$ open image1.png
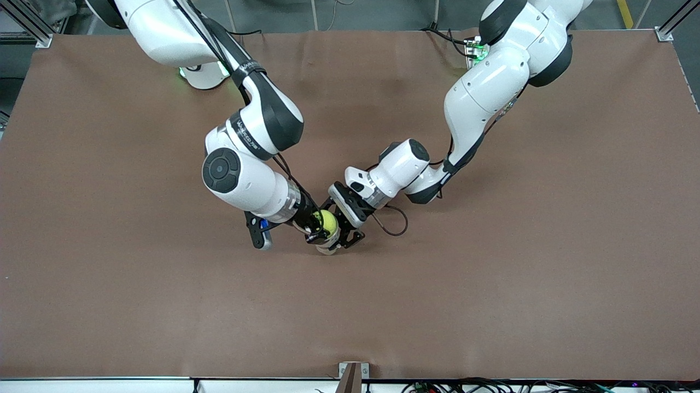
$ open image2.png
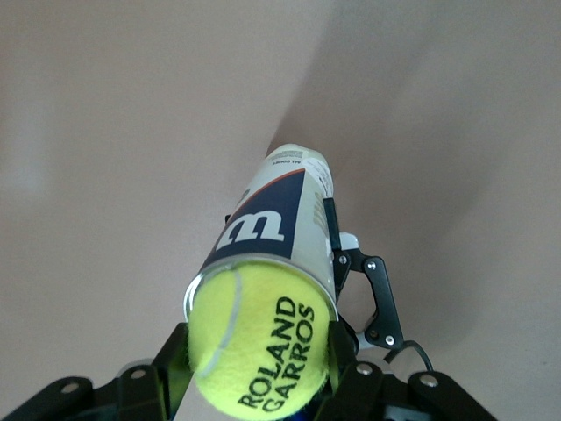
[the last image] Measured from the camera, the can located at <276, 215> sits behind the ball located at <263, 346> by 5 centimeters.
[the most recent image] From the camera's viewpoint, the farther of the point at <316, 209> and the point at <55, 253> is the point at <55, 253>.
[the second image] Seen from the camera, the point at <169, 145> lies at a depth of 35 centimeters.
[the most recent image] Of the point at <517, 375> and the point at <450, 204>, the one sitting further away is the point at <517, 375>.
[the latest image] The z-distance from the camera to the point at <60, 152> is 36 centimeters.
